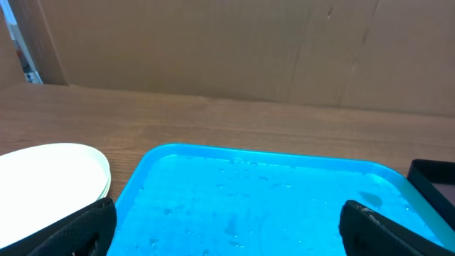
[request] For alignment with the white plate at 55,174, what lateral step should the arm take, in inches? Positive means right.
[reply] -9.5
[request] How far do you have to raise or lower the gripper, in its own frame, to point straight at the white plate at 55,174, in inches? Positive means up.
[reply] -5.0
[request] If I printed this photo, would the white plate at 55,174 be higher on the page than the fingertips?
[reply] yes
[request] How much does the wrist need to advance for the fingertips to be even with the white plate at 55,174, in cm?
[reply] 18.7
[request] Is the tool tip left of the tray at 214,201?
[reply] no
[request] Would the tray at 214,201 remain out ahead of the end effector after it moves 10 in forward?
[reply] no
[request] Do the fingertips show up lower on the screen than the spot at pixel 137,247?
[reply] no
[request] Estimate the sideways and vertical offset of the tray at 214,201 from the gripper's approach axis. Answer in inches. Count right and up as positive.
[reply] (-0.7, -5.8)
